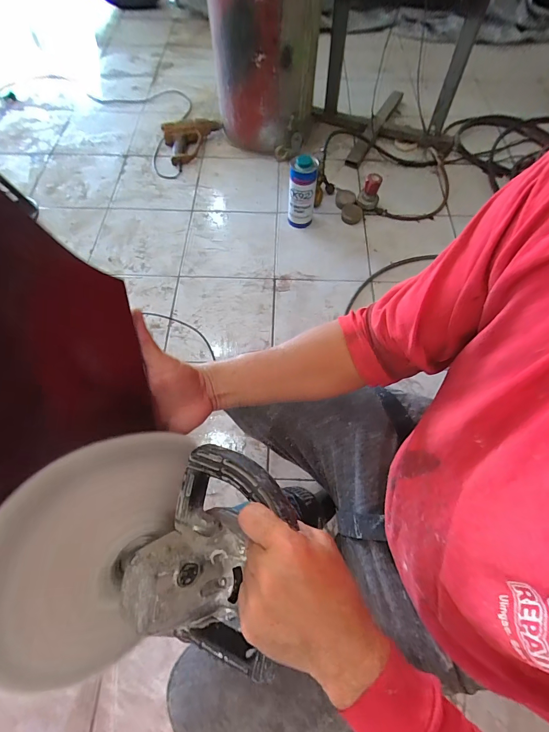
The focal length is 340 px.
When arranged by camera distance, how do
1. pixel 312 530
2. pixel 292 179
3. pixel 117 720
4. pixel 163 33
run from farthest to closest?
pixel 163 33, pixel 292 179, pixel 117 720, pixel 312 530

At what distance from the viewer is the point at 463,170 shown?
4.392 ft

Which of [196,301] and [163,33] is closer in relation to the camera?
[196,301]

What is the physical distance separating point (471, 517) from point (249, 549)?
193 mm

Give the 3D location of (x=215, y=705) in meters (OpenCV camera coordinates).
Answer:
(-0.070, 0.406, 0.412)

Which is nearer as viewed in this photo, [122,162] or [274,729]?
[274,729]

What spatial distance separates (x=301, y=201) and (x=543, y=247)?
0.97 m

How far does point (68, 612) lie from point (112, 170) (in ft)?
4.67

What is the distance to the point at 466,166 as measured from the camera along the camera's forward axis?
1.35 m

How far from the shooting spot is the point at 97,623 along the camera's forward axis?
32.6 centimetres

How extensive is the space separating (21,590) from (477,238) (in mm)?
464

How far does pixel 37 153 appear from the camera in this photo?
1.30 m

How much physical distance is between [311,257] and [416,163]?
2.158ft

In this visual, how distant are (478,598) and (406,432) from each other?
0.25 m

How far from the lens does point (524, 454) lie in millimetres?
249

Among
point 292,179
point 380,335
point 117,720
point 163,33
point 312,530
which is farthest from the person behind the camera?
point 163,33

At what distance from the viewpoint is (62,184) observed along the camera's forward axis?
1238 mm

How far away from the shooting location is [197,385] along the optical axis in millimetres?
380

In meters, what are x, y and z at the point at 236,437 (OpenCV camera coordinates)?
(-0.091, 0.171, 0.827)

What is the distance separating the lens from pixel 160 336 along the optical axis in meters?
0.99

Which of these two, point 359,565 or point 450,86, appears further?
point 450,86

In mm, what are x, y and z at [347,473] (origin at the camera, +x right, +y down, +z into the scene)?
(109, 159, 510)

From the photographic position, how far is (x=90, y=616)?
1.053ft
